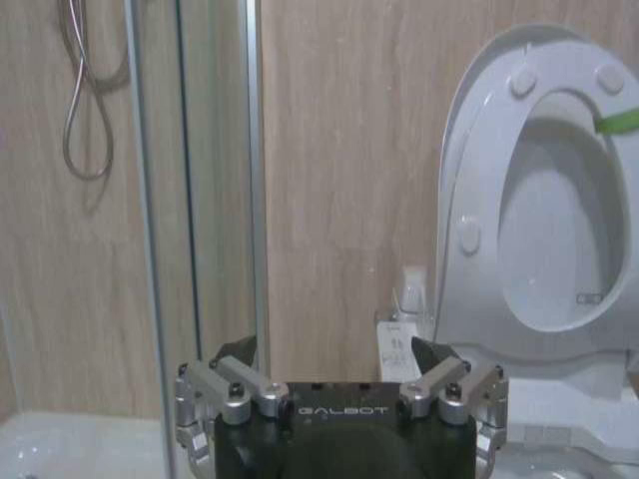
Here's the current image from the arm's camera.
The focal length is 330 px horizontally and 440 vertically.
Which one is deeper in the image, the spot at pixel (58, 276) or the spot at pixel (473, 162)?
spot at pixel (58, 276)
I'd like the distance from the camera to the spot at pixel (224, 74). Answer in cm. Just the number.
84.1
Which sits further from the lens, the spot at pixel (570, 343) or the spot at pixel (330, 73)?
spot at pixel (330, 73)
Estimate how far from the lens the spot at pixel (456, 30) is. Answer in cm. Just the number.
85.4
i need the depth for the spot at pixel (458, 41)
Answer in cm. Just the number.
85.8
How far is the spot at pixel (456, 30) from the spot at pixel (330, 73) (cm)? Just the number.
34.3
